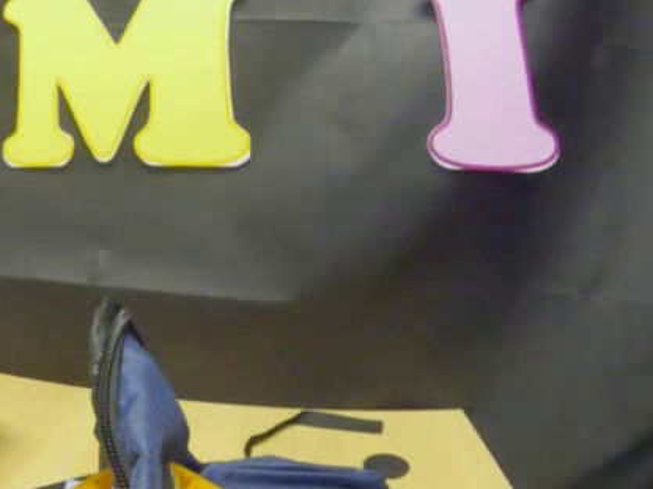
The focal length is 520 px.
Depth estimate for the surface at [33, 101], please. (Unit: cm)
It's roughly 61.7 cm from the lens.
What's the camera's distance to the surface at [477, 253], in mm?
Looks like 622 mm.
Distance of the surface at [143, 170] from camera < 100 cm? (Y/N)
Y
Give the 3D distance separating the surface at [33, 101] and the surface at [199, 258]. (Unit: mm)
About 348 mm apart.
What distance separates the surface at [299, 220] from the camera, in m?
Roughly 0.622 m.
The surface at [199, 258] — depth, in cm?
It's 63.2 cm away.
